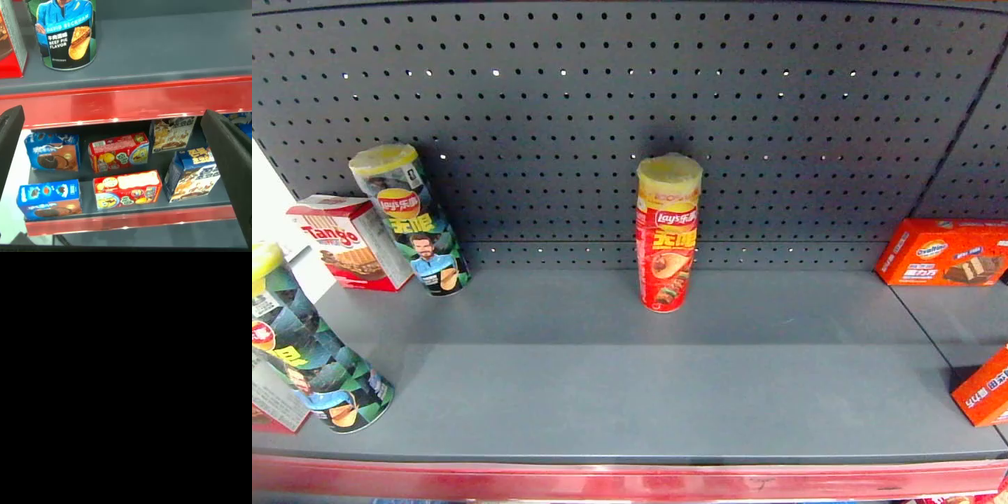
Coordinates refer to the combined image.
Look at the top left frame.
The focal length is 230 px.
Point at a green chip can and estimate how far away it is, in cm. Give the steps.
Pixel: (66, 35)
Edge pixels: (36, 35), (95, 35)
Span in pixels = 95 − 36 = 59 px
Real span ≈ 6.1 cm
Distance = focal length × real span ÷ span in pixels = 230 × 6.1 ÷ 59 = 23.8 cm
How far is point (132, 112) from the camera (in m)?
0.252
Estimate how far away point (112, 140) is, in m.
0.594
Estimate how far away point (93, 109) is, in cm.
25.0
